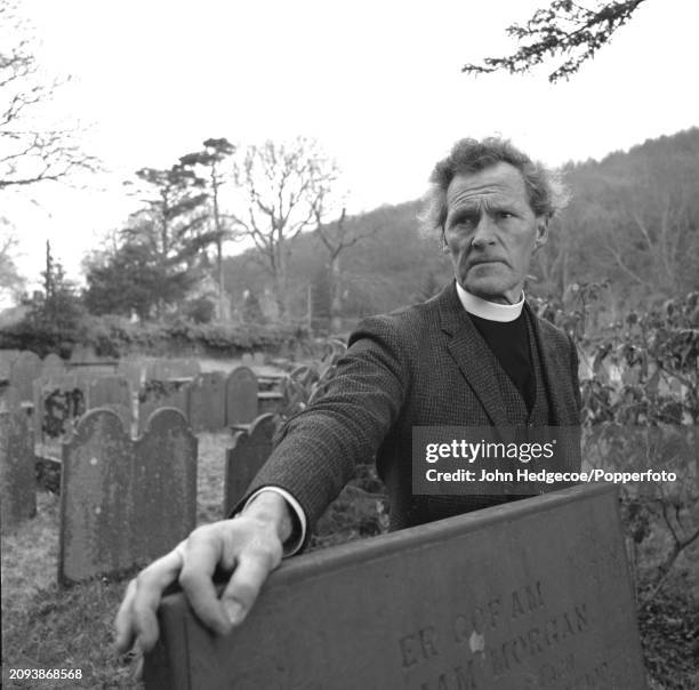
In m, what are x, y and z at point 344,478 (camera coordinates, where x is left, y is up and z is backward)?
(0.01, -0.23, -1.13)

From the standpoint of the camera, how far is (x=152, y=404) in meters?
8.74

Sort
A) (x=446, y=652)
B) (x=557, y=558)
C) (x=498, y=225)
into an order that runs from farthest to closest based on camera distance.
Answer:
(x=498, y=225), (x=557, y=558), (x=446, y=652)

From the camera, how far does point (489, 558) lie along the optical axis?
113 cm

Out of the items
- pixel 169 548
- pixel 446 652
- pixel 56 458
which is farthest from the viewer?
pixel 56 458

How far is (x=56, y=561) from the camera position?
4477mm

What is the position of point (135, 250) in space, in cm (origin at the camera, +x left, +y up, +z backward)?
(894, 393, -2712)

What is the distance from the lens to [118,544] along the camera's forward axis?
4344 mm

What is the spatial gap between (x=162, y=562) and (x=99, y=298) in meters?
27.3

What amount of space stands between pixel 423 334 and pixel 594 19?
2.49m

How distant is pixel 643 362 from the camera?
3.51 metres

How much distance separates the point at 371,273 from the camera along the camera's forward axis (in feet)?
111

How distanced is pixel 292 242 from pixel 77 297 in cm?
1478

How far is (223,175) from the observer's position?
1092 inches

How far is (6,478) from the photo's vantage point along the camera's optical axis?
522 cm

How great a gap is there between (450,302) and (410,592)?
0.81m

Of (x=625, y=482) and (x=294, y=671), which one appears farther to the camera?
(x=625, y=482)

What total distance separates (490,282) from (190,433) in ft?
11.7

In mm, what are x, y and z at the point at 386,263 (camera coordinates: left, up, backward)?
(-1757, 3865, -30750)

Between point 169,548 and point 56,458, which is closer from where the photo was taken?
point 169,548

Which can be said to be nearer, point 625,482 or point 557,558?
point 557,558

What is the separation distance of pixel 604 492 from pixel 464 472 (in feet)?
1.00

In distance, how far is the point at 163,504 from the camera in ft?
15.1
